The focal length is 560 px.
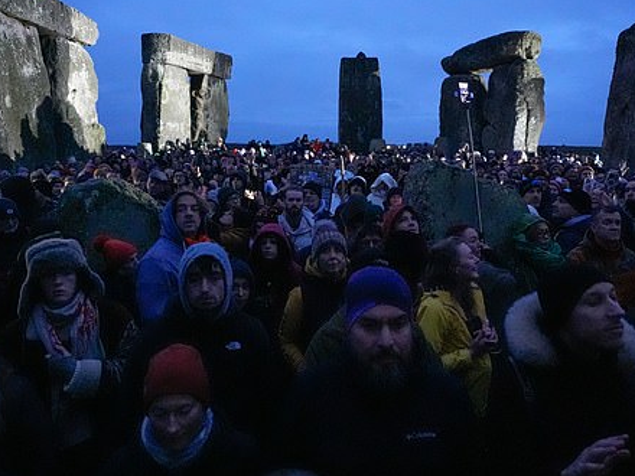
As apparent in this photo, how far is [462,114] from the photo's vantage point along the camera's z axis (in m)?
22.2

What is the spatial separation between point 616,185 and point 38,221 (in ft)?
24.9

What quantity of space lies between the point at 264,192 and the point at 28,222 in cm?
539

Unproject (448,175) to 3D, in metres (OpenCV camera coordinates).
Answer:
(1.62, -0.78, 6.83)

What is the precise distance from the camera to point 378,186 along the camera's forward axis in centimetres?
916

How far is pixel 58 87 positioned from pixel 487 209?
11.9 meters

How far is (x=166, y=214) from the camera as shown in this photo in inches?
161

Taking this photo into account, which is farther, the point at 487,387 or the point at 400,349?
the point at 487,387

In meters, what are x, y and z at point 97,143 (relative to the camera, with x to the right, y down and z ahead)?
(-6.30, -2.71, 15.96)

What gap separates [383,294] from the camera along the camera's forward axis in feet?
6.93

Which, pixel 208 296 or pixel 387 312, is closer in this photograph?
pixel 387 312

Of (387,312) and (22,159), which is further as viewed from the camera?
(22,159)

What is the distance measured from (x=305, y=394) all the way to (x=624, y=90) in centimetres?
1342

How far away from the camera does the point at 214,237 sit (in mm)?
5331

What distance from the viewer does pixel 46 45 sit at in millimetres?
13757

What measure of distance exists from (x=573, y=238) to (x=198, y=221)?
10.8ft

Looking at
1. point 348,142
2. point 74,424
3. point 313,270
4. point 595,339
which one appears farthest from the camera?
point 348,142

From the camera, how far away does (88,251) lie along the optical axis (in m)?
5.18

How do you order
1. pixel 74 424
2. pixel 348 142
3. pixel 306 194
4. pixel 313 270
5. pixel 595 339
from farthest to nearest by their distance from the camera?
pixel 348 142 > pixel 306 194 > pixel 313 270 > pixel 74 424 > pixel 595 339

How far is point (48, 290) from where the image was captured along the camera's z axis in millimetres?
2817

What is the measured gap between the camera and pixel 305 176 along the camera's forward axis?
1250 centimetres

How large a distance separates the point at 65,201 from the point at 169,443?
399 centimetres

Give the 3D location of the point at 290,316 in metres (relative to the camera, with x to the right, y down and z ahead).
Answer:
(-0.16, 0.49, 3.50)
